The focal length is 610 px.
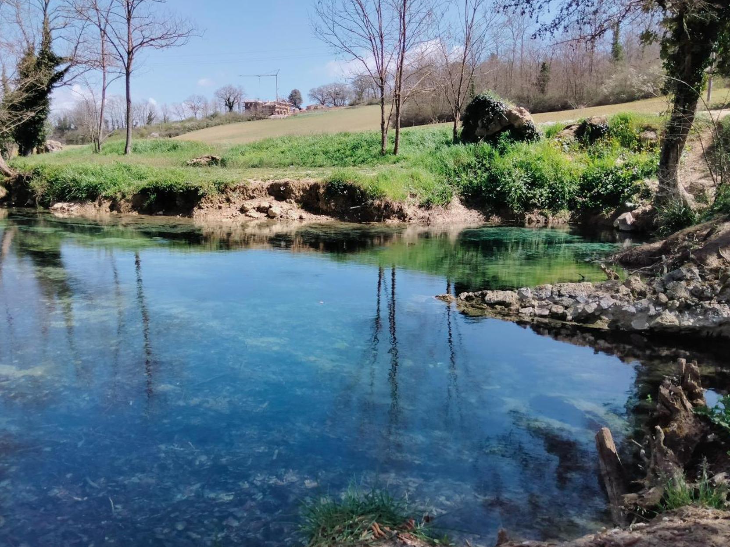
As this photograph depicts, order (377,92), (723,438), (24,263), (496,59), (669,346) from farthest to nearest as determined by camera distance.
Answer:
1. (496,59)
2. (377,92)
3. (24,263)
4. (669,346)
5. (723,438)

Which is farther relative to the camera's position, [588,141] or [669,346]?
[588,141]

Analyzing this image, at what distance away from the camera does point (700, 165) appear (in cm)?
1906

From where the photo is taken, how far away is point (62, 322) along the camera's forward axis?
23.5 feet

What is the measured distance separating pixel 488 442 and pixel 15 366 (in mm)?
4425

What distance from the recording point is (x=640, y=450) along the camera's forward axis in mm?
4240

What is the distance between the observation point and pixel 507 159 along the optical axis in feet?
68.4

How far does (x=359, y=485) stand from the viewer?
12.2ft

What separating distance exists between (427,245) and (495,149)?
911cm

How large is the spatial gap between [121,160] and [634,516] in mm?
25146

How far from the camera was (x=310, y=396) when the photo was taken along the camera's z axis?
5.13 m

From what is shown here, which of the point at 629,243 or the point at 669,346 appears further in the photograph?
the point at 629,243

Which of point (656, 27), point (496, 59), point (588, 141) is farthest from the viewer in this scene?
point (496, 59)

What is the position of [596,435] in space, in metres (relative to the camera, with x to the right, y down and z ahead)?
(1.52, 1.06, 4.02)

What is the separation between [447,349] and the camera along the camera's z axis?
256 inches

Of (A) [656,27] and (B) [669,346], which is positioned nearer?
(B) [669,346]

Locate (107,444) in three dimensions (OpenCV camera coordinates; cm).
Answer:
(-179, 119, 411)

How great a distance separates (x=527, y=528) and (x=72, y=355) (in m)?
4.71

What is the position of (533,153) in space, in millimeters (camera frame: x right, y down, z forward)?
(5718, -4095, 21075)

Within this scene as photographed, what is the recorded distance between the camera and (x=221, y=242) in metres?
14.5

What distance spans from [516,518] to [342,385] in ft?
7.53

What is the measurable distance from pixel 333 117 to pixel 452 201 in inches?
1096

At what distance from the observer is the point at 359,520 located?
3197 millimetres
